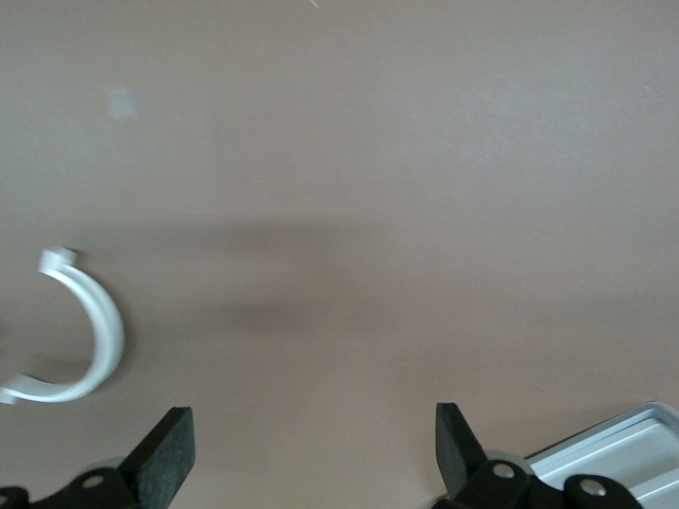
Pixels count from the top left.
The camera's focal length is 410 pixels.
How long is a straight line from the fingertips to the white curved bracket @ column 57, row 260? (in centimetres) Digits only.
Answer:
38.9
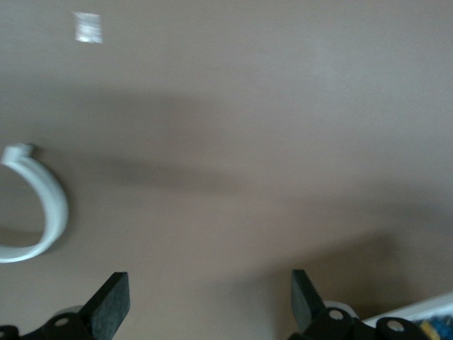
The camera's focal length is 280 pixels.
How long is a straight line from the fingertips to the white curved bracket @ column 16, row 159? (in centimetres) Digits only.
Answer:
30.7
